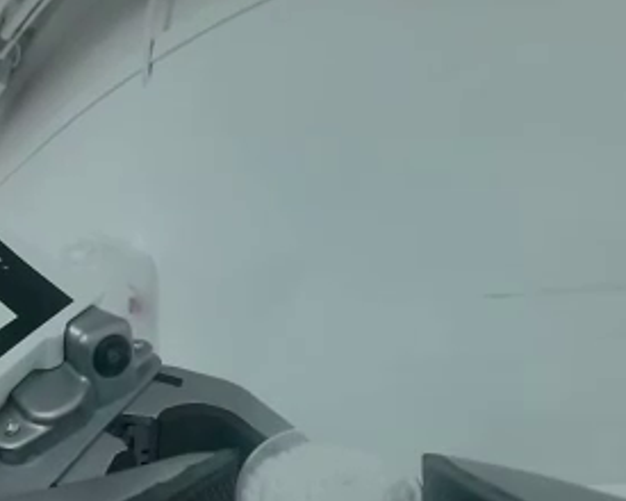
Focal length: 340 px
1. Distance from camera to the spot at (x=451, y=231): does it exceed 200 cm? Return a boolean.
False
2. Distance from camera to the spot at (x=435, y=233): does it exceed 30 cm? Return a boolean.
True
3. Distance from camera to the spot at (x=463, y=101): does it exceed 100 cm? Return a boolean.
False
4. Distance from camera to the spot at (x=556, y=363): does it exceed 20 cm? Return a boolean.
True
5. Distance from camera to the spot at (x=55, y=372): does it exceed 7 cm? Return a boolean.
True
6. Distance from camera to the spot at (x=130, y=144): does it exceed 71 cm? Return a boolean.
True
